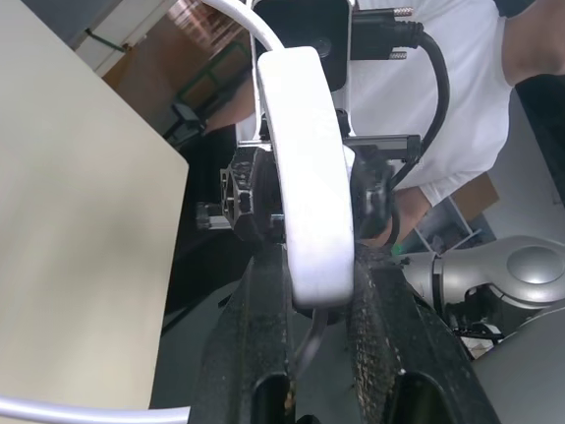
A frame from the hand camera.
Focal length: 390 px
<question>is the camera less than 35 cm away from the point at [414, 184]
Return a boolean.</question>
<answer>False</answer>
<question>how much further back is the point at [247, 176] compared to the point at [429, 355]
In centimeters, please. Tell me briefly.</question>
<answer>4.3 cm more distance.</answer>
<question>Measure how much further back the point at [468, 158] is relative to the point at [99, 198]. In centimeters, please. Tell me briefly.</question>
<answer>33.6 cm.</answer>
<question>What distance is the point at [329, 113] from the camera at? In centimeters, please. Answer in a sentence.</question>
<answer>The point at [329, 113] sits about 8.5 cm away.</answer>
